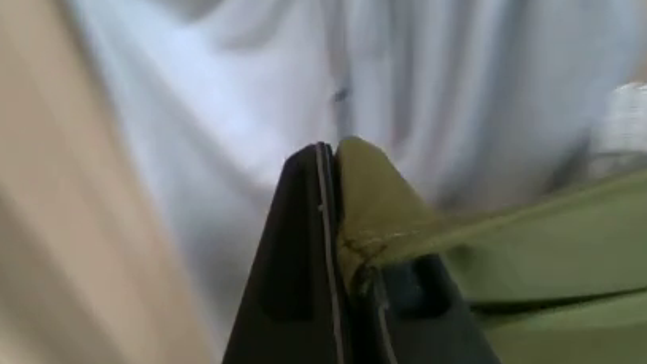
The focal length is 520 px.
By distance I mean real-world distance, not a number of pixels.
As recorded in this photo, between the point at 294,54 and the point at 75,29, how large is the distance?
0.653ft

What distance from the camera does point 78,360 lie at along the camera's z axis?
0.779 metres

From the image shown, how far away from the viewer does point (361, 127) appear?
468mm

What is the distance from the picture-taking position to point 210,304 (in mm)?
690

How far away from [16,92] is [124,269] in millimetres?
304

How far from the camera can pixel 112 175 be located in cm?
54.8

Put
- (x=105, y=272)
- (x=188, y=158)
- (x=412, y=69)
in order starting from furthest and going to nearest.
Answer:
(x=105, y=272), (x=188, y=158), (x=412, y=69)

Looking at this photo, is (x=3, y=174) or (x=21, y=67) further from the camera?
(x=3, y=174)

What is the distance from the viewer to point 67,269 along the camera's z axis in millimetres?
709

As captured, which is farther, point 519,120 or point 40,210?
point 40,210

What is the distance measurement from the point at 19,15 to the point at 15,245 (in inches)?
13.06

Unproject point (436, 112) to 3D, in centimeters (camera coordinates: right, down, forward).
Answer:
(9.4, -5.9, 44.1)

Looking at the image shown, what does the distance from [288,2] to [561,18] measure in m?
0.202

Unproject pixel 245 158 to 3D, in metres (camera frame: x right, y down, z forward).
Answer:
(-0.078, -0.025, 0.522)

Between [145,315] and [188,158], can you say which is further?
[145,315]

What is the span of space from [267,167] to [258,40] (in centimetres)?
12.6

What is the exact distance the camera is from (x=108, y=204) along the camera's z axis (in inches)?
22.55

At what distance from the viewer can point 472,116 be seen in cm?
44.3

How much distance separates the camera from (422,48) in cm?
40.4

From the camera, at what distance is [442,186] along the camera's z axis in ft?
1.634

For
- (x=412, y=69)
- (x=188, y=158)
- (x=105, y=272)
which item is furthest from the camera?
(x=105, y=272)

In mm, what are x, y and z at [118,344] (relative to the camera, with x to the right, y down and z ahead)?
(-337, 267, 838)

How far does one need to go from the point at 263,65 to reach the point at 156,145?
15.0 centimetres
